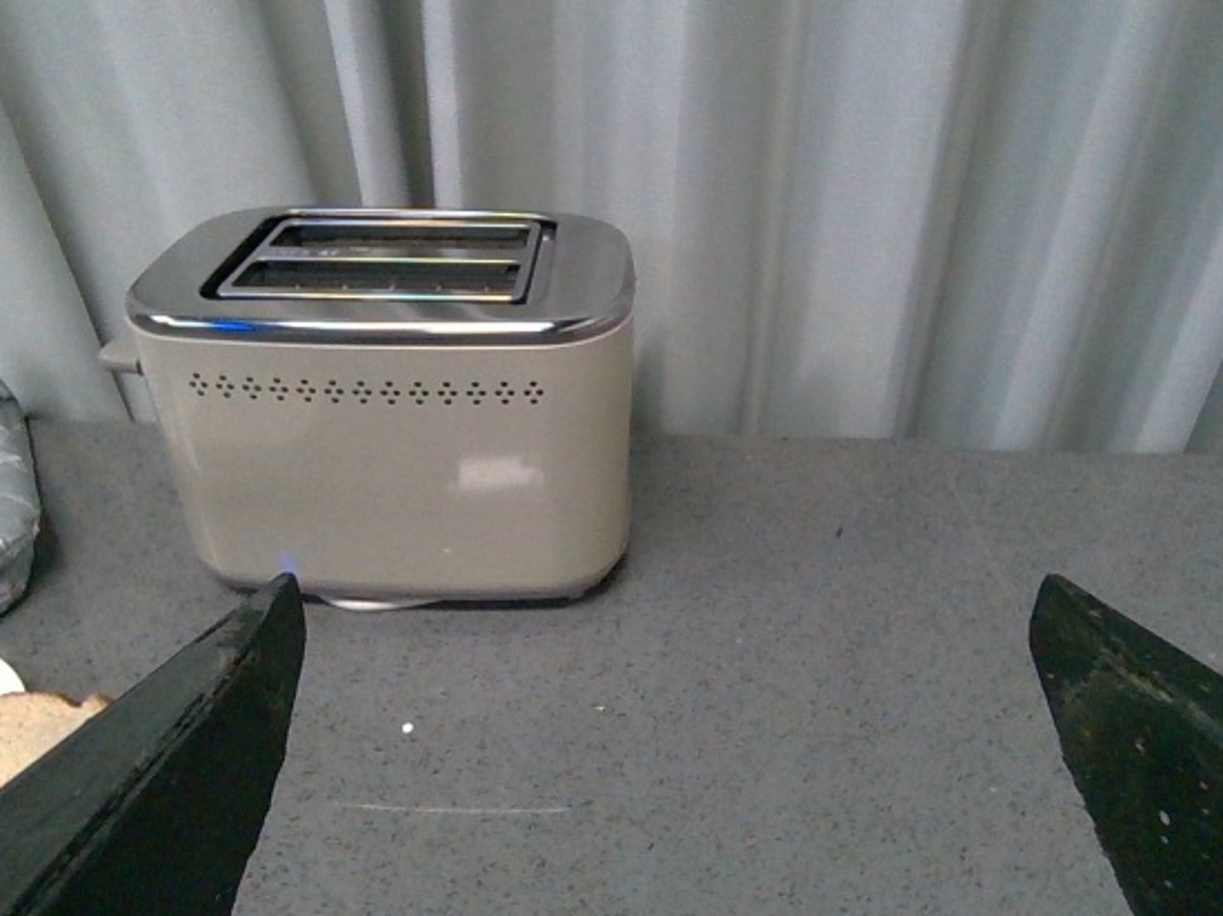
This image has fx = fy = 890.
Q: What's the toaster's width, in cm? Tell me briefly.
A: It measures about 23.7cm.
Q: depth of the toaster
Report lengths in cm. Tell me briefly.
A: The toaster sits about 41.6cm away.
